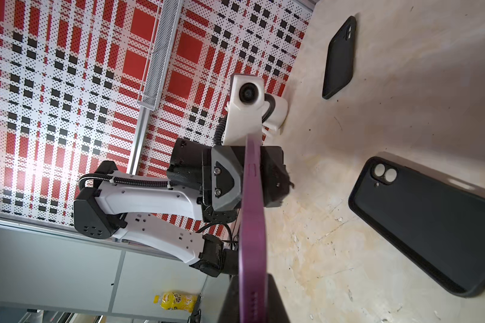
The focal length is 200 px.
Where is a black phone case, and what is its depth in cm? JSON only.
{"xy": [438, 225], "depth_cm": 18.6}
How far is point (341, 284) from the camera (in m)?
0.268
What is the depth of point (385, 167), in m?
0.254
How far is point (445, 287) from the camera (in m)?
0.165
